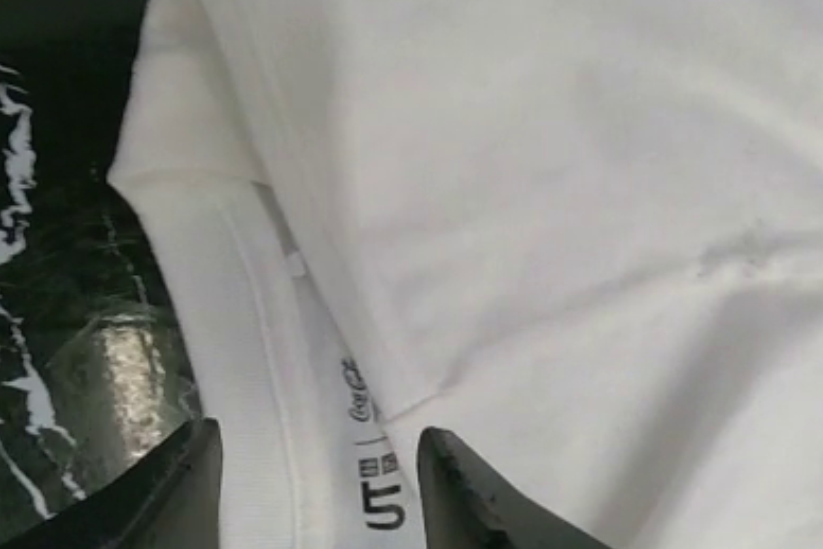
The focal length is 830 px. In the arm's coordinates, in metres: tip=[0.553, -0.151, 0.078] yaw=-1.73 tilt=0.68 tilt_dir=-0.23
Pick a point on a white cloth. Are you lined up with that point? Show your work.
White cloth: at (631, 189)
Spot straight below the gripper: (308, 370)
Gap right in the image ≈ 0.078 m
Gap up in the image ≈ 0.046 m
Image right, in the arm's axes = (cos(yaw), sin(yaw)) = (cos(-1.73), sin(-1.73)) = (-0.159, -0.987)
Image up, in the arm's axes = (-sin(yaw), cos(yaw)) = (0.987, -0.159)
Move = gap right × image right + gap up × image up = 0.078 × (-0.159, -0.987) + 0.046 × (0.987, -0.159) = (0.033, -0.084) m
Goal = tip + move = (0.553, -0.151) + (0.033, -0.084) = (0.586, -0.235) m
Distance to move = √(0.033² + (-0.084)²) = 0.090 m
Lined up (within 0.02 m)? 0.090 ≥ 0.02, so no
